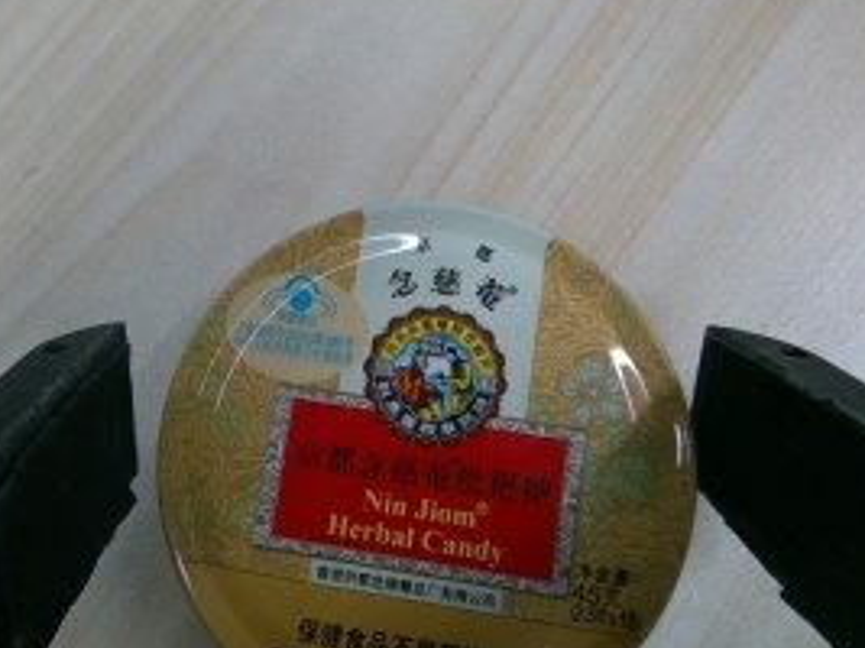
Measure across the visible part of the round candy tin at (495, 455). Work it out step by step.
True span: about 6.9 cm
Opposite edges: (160, 455), (691, 455)
Span in the image = 691 - 160 = 531 px
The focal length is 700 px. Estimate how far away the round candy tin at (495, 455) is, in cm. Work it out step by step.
Distance from the camera = focal length * true span / span in the image = 700 * 6.9 / 531 = 9.1 cm
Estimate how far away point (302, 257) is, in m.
0.095
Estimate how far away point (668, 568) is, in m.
0.088
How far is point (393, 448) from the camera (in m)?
0.092
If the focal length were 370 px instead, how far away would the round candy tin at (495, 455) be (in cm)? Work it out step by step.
Distance from the camera = focal length * true span / span in the image = 370 * 6.9 / 531 = 4.8 cm
